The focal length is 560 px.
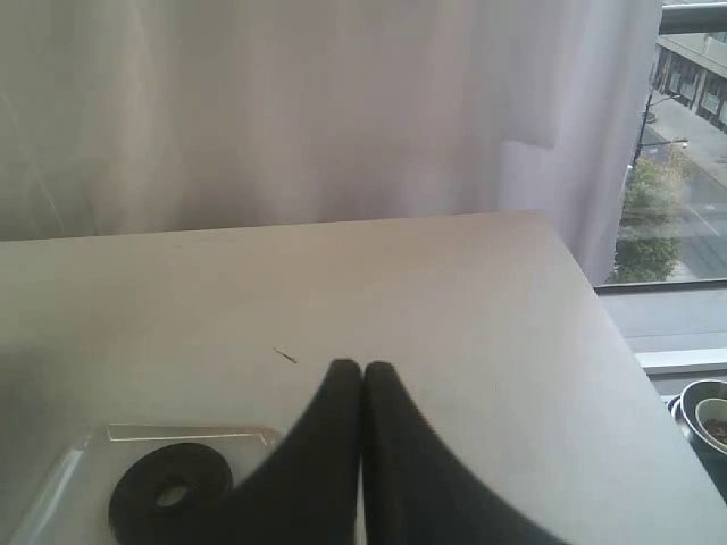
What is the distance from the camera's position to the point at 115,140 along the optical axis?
0.77 m

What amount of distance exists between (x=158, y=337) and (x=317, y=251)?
8.71 inches

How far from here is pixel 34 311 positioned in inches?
26.29

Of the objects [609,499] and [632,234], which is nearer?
[609,499]

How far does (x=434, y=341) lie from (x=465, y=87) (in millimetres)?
344

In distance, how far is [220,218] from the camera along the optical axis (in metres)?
0.83

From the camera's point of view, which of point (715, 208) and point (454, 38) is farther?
point (715, 208)

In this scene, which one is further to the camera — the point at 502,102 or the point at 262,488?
the point at 502,102

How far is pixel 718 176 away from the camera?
6.403 ft

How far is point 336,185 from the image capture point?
2.636 feet

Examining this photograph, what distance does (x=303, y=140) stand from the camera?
765 millimetres

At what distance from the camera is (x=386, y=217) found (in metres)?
0.83

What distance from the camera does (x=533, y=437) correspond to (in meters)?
0.47

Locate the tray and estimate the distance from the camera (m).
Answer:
(193, 432), 0.504 m

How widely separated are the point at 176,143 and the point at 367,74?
0.907 ft

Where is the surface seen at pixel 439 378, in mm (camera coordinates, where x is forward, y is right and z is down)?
(534, 73, 125)

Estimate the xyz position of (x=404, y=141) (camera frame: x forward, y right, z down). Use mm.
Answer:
(768, 59, -146)

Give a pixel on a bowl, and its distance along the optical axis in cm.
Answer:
(704, 413), 105.6 cm

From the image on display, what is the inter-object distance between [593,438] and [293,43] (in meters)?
0.54
